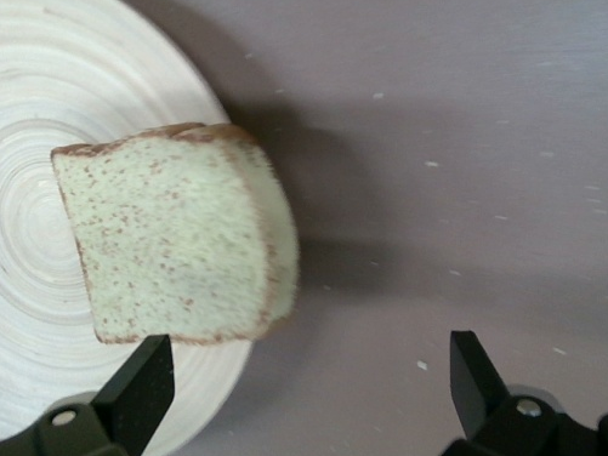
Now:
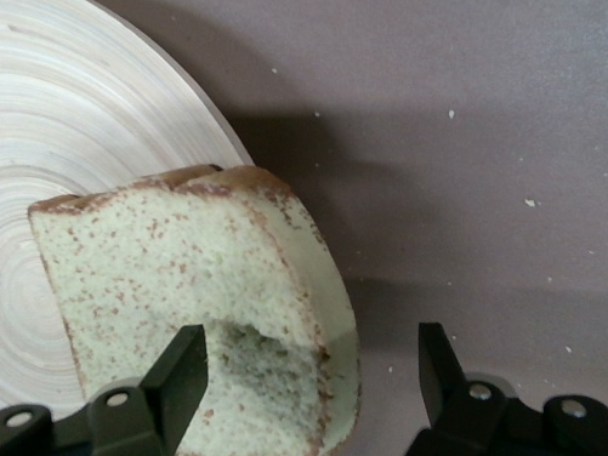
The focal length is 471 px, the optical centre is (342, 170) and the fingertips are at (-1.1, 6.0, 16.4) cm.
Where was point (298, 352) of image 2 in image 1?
[255, 251]
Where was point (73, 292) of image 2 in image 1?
[85, 218]
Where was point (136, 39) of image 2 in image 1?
[145, 25]
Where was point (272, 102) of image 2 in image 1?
[246, 79]
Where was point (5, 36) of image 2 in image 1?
[38, 16]
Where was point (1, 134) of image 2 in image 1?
[28, 92]
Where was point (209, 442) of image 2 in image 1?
[188, 323]
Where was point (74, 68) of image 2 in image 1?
[94, 44]
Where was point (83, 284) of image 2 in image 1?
[94, 211]
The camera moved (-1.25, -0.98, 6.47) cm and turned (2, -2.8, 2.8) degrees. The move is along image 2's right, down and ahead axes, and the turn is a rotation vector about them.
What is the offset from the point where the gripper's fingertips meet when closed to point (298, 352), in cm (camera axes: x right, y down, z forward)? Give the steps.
Match in image 1: (255, 251)
Lens distortion: small
Without the rotation = (255, 251) rotated by (-2, 2.8, -2.8) degrees = (283, 271)
Disparity in y = 271 - 352 = -81 px
Pixels from centre = 271 - 170 = 101 px
Depth = (focal length · move down - pixels from centre · move ahead) / disparity = (471 · (-0.98) - 101 · 6.47) / (-81) = (-461.58 - 653.47) / (-81) = -1115.05 / (-81) = 13.8 cm
Right of the camera = (x - centre x) · depth / focal length = (298 - 342) · 13.8 / 471 = -1.3 cm
Down from the camera = (y - centre y) · depth / focal length = (352 - 170) · 13.8 / 471 = 5.3 cm
From the fingertips = (right, down, depth) - fingertips = (-1.3, 5.3, 13.8) - (-1.1, 6.0, 16.4) = (-0.2, -0.7, -2.6) cm
Between the fingers? yes
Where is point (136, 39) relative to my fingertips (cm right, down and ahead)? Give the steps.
Match in image 1: (145, 25)
Lens distortion: small
Without the rotation = (145, 25) rotated by (-2, 2.8, -2.8) degrees = (167, 54)
Disparity in x = 167 - 136 = 31 px
Pixels from centre = 167 - 342 = -175 px
Depth = (focal length · move right - pixels from centre · move ahead) / disparity = (471 · (-1.25) - (-175) · 6.47) / 31 = (-588.75 - (-1132.25)) / 31 = 543.5 / 31 = 17.5 cm
Right of the camera = (x - centre x) · depth / focal length = (136 - 342) · 17.5 / 471 = -7.7 cm
Down from the camera = (y - centre y) · depth / focal length = (39 - 170) · 17.5 / 471 = -4.9 cm
From the fingertips = (right, down, depth) - fingertips = (-7.7, -4.9, 17.5) - (-1.1, 6.0, 16.4) = (-6.6, -10.9, 1.1) cm
Between the fingers? no
